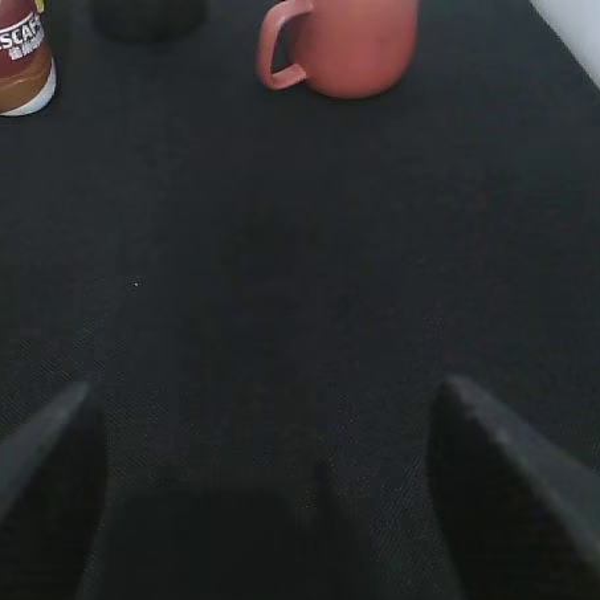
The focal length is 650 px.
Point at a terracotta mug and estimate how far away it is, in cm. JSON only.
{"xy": [351, 47], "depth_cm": 37.7}
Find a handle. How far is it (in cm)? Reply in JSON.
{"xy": [278, 80], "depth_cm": 39.8}
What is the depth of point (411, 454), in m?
0.261
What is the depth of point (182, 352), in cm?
29.1
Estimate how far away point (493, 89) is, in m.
0.397
